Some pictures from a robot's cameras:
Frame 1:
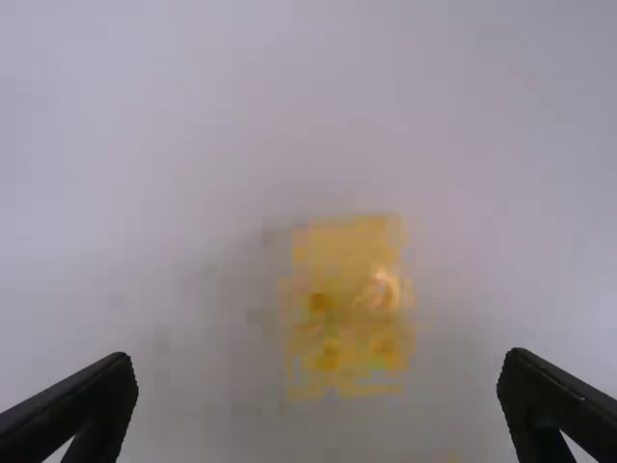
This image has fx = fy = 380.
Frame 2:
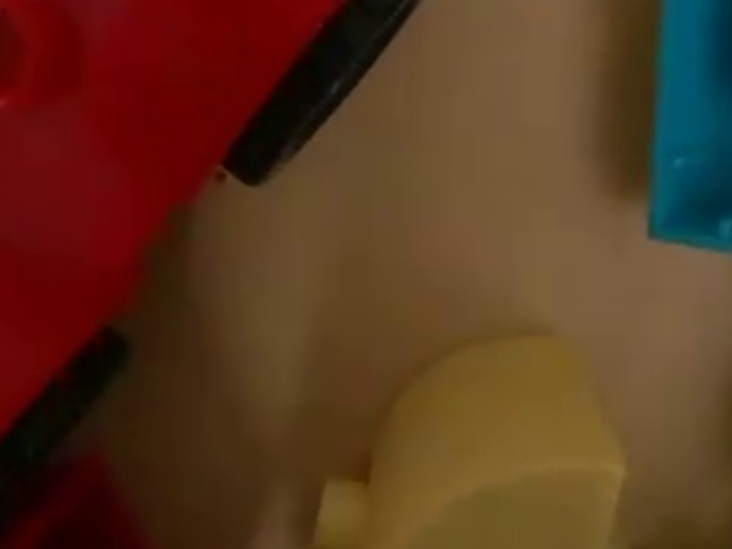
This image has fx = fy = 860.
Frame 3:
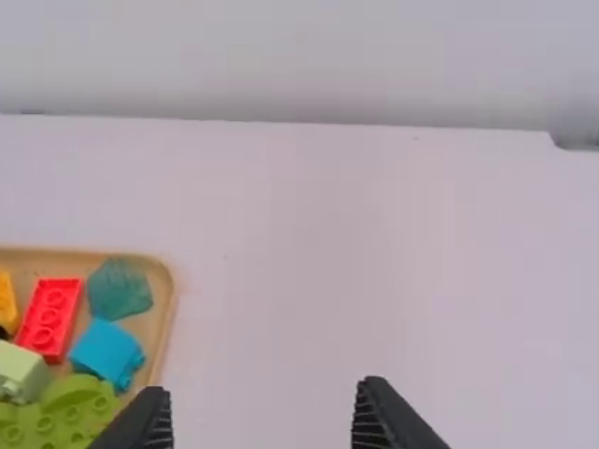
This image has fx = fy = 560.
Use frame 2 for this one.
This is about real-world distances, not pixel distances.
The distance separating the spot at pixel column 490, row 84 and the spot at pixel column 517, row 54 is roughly 0.4 cm.
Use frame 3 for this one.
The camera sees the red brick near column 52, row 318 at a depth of 36.4 cm.
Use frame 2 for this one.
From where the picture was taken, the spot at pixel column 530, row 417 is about 8.5 cm away.
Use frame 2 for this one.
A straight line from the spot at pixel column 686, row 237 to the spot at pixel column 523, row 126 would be 2.2 cm long.
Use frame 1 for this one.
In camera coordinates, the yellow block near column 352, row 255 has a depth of 12.8 cm.
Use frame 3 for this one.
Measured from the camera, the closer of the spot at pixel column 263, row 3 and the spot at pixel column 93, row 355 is the spot at pixel column 93, row 355.
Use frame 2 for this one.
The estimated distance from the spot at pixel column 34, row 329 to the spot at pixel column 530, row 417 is 4.6 cm.
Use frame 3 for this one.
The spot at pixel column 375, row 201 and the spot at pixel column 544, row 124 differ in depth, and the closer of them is the spot at pixel column 375, row 201.
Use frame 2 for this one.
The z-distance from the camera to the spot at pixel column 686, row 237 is 7.9 cm.
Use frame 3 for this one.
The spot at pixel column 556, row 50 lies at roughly 52.8 cm from the camera.
